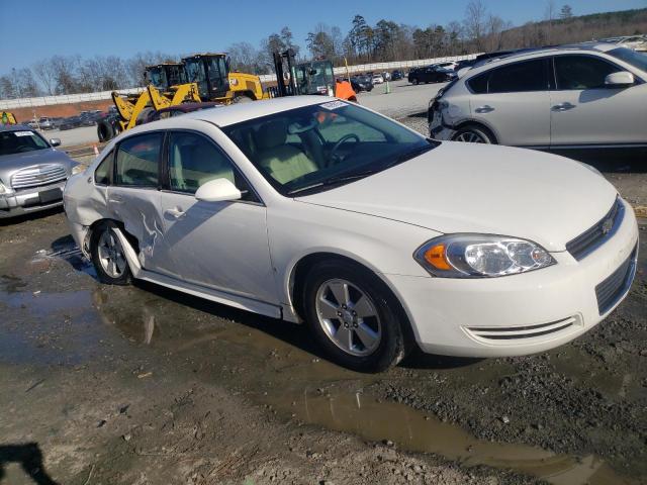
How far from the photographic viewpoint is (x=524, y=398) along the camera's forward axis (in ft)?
9.66

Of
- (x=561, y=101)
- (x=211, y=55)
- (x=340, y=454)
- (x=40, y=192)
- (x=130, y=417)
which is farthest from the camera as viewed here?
(x=211, y=55)

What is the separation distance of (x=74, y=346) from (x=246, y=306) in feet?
5.17

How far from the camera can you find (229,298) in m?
4.00

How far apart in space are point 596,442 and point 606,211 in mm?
1305

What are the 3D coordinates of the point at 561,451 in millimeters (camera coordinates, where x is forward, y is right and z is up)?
(2529, 1071, -939)

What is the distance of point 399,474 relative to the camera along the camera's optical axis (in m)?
2.52

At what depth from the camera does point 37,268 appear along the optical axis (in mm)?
6781

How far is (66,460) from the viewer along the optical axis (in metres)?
2.96

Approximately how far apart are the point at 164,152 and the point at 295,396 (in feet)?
7.31

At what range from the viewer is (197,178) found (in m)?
4.11

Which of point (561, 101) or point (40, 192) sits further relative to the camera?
point (40, 192)

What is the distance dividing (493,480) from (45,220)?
30.2ft

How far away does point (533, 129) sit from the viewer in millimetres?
7457

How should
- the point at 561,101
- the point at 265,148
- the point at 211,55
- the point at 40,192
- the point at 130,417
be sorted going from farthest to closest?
the point at 211,55 → the point at 40,192 → the point at 561,101 → the point at 265,148 → the point at 130,417

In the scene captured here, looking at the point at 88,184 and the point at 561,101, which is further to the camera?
the point at 561,101

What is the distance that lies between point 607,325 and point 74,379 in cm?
354

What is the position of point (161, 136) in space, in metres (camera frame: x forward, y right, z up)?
(4.43, -1.28, 0.83)

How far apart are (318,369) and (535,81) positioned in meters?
5.69

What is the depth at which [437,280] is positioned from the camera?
2803 millimetres

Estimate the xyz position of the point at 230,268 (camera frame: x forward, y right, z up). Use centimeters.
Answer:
(384, -63, -18)

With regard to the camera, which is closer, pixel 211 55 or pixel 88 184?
pixel 88 184

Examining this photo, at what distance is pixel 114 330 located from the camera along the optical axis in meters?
4.63
